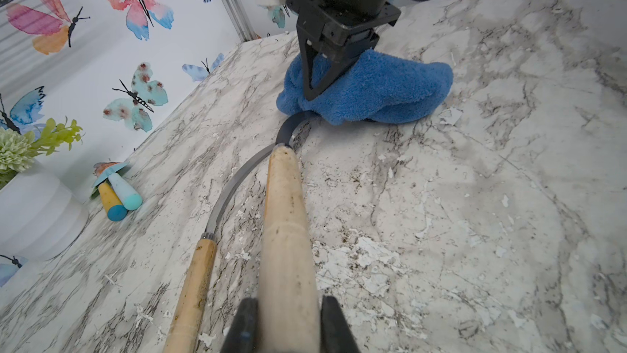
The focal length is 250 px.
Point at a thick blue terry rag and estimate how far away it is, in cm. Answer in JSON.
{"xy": [381, 93], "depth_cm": 21.5}
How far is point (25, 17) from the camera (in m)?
0.41
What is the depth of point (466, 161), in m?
0.22
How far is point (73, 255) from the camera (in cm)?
36.3
